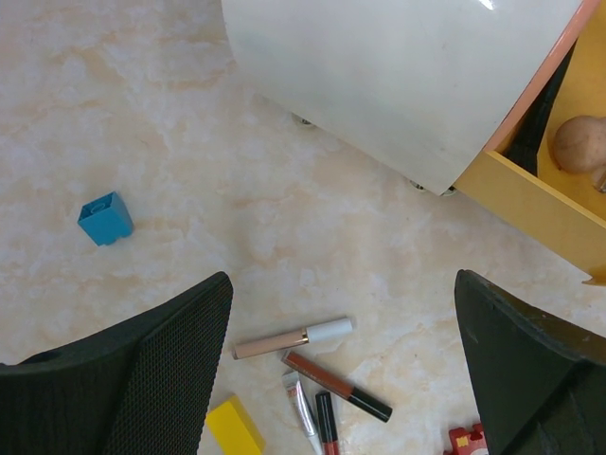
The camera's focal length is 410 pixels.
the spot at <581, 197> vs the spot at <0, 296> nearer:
The spot at <581, 197>
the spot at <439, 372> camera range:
35.1 centimetres
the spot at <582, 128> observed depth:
24.6 centimetres
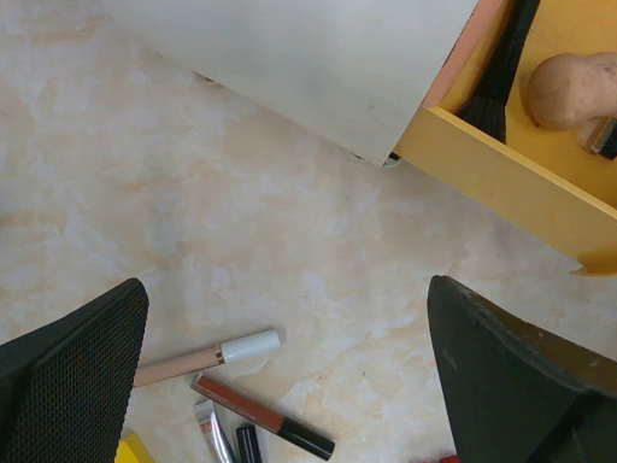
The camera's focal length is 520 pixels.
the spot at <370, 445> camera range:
35.7 centimetres
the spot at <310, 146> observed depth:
38.5 centimetres
